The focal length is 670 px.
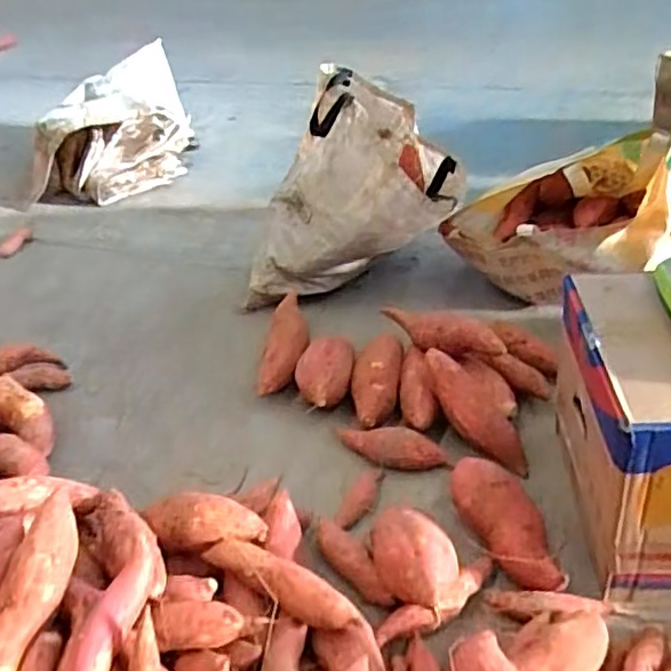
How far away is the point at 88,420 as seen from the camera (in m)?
1.176

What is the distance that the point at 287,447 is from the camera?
104.7 centimetres

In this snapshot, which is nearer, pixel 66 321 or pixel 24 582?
pixel 24 582

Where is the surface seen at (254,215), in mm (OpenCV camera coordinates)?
(-208, -310, 1703)

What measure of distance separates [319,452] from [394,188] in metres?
0.496

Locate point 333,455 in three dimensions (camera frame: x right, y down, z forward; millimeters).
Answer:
(-3, 177, 1019)

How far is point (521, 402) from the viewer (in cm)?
108.0

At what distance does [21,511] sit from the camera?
816 mm

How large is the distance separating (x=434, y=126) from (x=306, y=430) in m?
1.373

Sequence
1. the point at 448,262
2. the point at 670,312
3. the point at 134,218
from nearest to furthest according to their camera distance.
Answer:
the point at 670,312 < the point at 448,262 < the point at 134,218

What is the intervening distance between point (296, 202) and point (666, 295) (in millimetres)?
760

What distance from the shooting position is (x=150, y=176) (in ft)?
6.339

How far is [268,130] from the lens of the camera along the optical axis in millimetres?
2195

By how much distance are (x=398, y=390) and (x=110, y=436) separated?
488mm

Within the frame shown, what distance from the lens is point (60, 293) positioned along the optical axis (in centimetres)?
154.5

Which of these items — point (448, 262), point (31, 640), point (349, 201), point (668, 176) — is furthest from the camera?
point (448, 262)

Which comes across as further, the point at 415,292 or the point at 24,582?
the point at 415,292

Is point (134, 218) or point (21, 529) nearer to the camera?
point (21, 529)

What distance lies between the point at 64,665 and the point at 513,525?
0.506 metres

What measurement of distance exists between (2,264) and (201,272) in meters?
0.543

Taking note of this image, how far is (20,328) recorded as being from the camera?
4.945 feet

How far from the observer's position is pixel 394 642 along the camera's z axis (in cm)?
78.4

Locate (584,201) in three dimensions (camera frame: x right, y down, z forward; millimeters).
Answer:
(465, -250, 1230)
